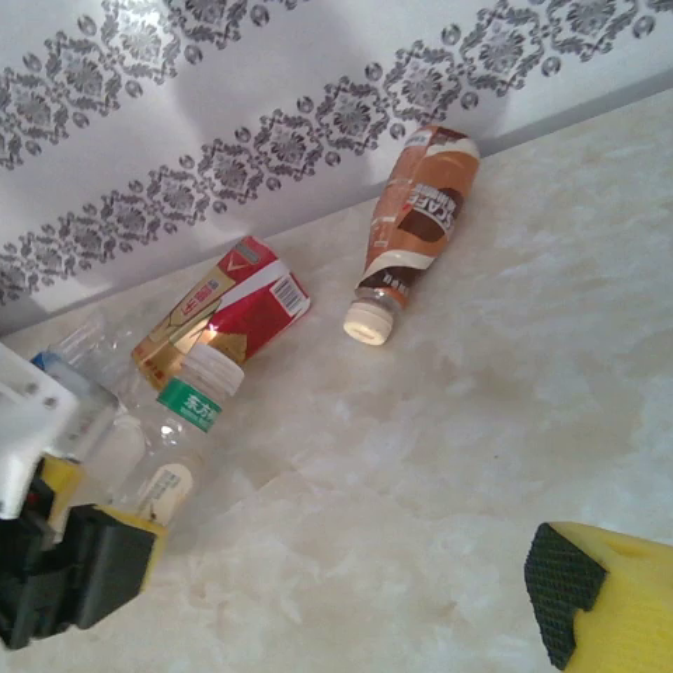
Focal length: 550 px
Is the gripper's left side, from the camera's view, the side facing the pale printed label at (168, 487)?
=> yes
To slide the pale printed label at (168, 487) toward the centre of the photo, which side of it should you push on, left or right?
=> left
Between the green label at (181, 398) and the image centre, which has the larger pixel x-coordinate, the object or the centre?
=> the centre
